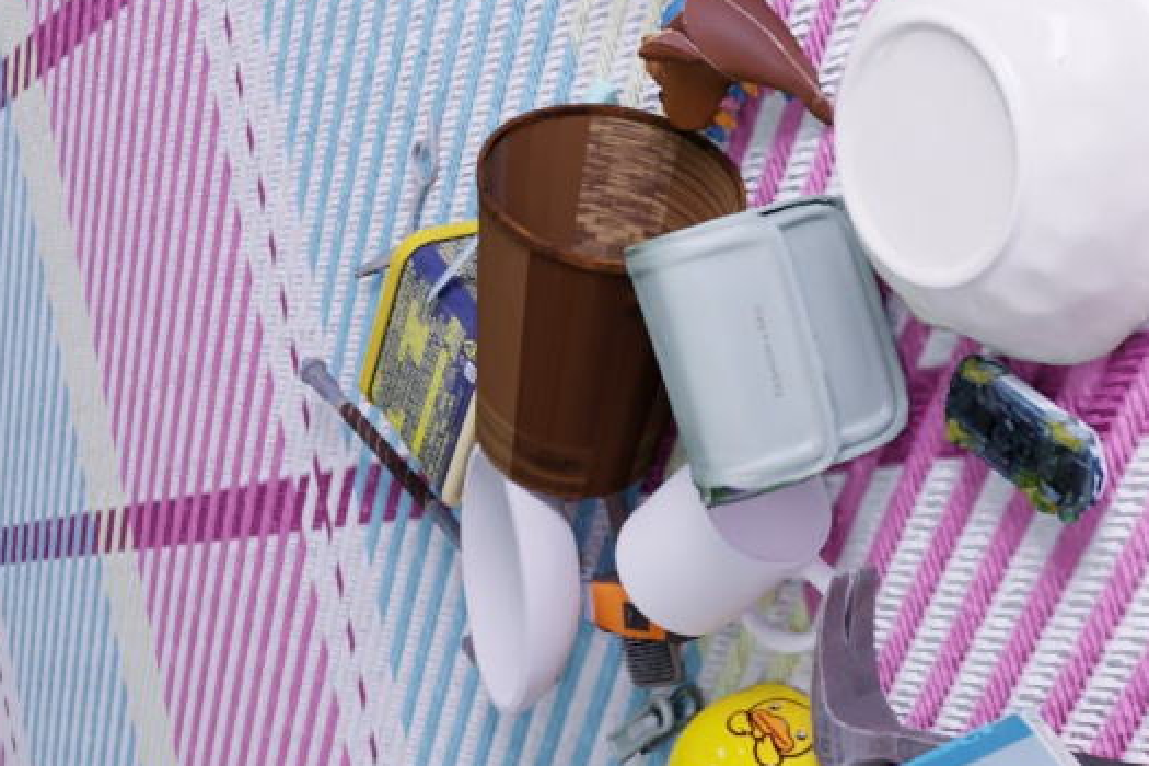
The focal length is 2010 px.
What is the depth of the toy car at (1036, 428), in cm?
83.0
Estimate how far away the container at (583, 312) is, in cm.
101.9
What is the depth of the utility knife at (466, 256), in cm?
109.6
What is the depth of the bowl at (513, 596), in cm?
109.3
